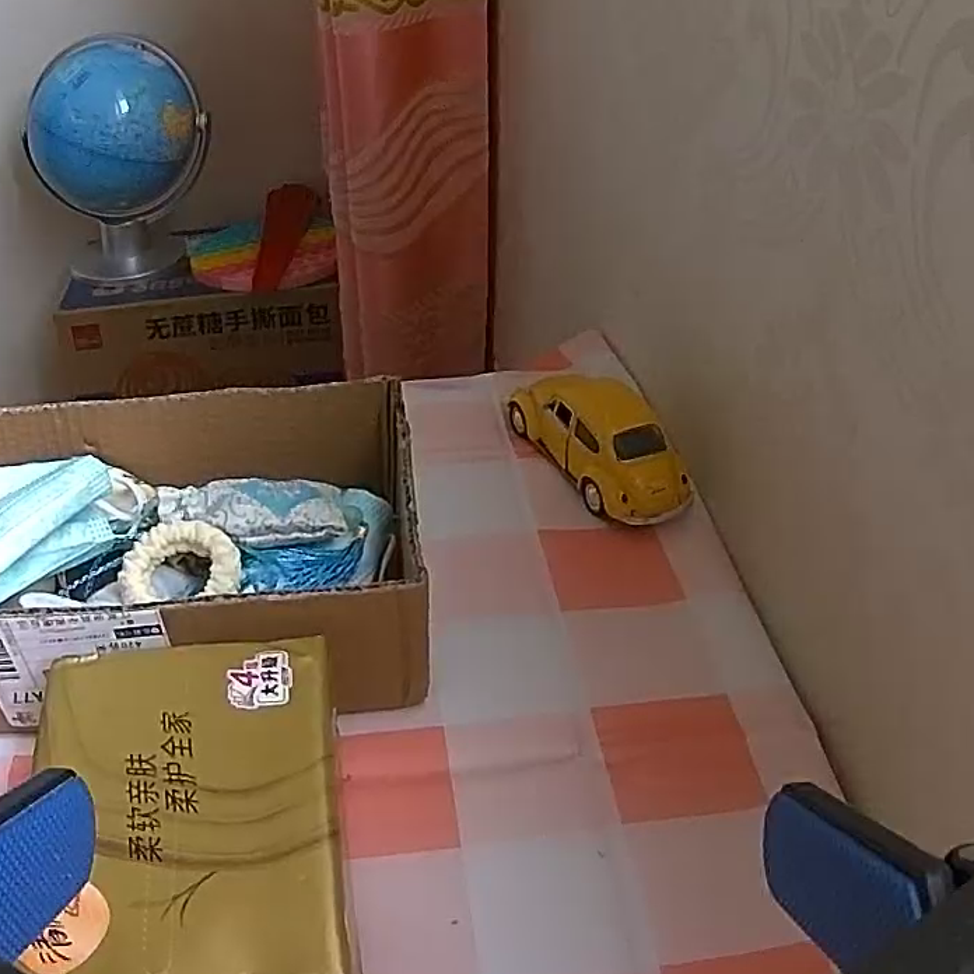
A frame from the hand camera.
width of the yellow toy car, in cm? A rough figure will do. Answer in JSON.
Answer: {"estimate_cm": 5}
Say which is more distant from the camera: the yellow toy car or the globe. Answer in JSON.
Answer: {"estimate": "globe"}
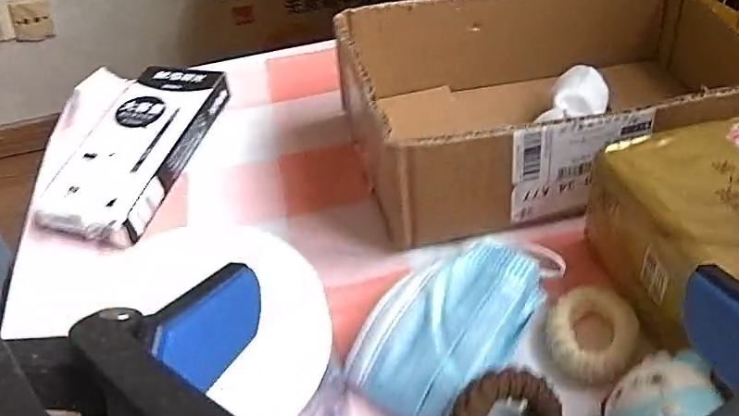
Say which is more distant from the camera: the blue mask near (452, 324) or the cardboard box near (446, 85). Answer in JSON.
Answer: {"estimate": "cardboard box"}
